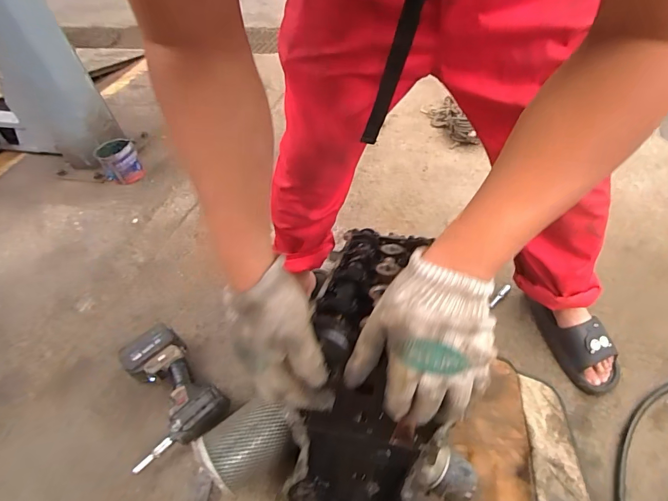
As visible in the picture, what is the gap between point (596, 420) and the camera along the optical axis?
71.9 cm

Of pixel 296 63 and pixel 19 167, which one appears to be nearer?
pixel 296 63

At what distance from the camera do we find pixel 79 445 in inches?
33.76

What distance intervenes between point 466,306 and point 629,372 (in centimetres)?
71.6

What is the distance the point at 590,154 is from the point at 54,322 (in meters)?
1.233

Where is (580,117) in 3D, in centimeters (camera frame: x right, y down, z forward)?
(18.1, -9.7, 26.1)

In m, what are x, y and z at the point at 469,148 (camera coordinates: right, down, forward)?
(0.511, -0.383, 1.373)

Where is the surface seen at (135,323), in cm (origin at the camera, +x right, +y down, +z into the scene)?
(-52.5, 19.5, 104.0)

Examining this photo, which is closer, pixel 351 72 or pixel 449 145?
pixel 351 72

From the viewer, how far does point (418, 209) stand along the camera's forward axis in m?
1.179

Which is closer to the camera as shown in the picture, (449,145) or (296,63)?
(296,63)

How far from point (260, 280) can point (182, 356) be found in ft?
2.177

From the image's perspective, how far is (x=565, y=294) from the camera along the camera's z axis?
29.29 inches

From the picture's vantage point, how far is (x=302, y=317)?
345mm

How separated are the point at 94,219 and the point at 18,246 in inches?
8.65

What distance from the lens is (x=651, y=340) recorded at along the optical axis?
2.665ft

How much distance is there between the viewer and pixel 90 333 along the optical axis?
3.422ft

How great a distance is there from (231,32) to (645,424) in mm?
950

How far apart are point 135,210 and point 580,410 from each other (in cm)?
135.6

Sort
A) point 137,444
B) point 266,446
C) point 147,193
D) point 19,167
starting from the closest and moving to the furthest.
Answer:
point 266,446 → point 137,444 → point 147,193 → point 19,167

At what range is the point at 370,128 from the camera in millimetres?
521

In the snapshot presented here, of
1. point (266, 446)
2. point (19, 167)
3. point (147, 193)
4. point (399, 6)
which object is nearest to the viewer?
point (399, 6)

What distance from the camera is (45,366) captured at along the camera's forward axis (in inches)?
38.52
